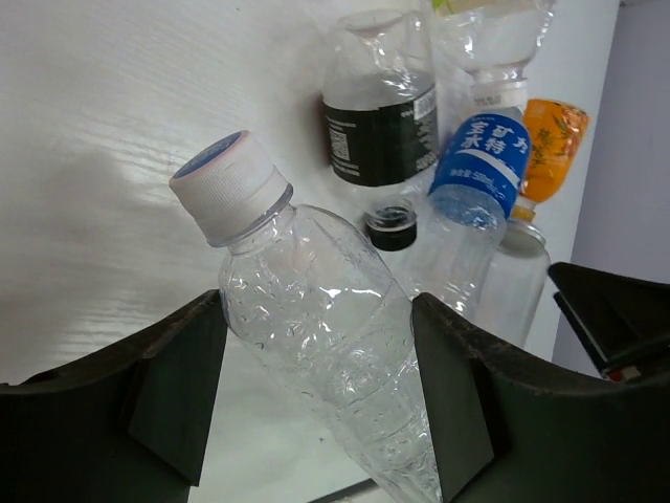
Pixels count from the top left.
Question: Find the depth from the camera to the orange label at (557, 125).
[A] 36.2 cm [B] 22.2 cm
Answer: A

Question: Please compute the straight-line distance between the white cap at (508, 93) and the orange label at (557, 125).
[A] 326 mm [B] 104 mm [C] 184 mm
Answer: B

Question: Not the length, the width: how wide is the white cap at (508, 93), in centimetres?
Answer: 1.8 cm

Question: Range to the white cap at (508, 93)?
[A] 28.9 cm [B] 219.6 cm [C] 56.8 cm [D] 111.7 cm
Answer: A

